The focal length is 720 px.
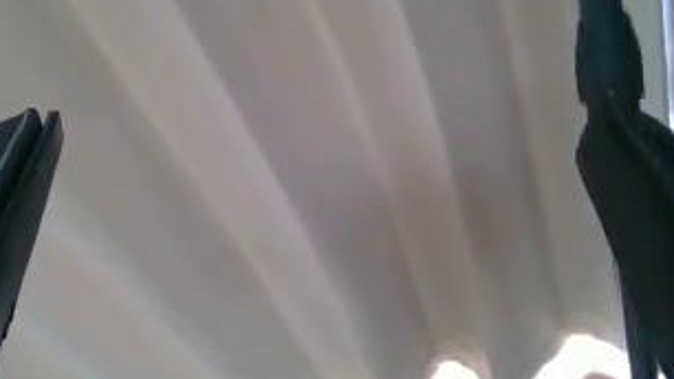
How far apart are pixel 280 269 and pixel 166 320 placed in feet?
0.564

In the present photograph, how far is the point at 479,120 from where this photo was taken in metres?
0.756

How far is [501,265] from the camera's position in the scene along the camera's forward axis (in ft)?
3.038

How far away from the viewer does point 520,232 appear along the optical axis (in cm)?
90.3

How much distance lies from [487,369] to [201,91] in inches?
25.57

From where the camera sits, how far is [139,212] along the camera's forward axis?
2.605 ft

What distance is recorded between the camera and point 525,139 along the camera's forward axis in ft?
2.637

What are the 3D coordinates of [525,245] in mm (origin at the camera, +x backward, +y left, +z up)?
(-923, -230, -69)

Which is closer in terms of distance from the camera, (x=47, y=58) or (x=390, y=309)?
(x=47, y=58)

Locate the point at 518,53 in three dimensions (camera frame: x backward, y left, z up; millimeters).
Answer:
(-718, -175, 133)

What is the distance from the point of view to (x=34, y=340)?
0.934 m

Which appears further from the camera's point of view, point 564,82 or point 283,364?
point 283,364

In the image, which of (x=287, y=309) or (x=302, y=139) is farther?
(x=287, y=309)

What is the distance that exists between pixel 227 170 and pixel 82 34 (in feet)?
0.679

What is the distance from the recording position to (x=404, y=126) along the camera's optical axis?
2.436ft

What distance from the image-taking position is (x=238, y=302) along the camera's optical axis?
3.078 ft

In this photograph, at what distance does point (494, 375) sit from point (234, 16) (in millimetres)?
701

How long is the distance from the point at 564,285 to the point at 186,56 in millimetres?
629

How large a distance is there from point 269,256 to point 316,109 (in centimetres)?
23.2

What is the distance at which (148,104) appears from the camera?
695 mm

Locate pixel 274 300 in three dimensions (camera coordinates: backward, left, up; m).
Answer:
(-0.959, 0.087, -0.147)
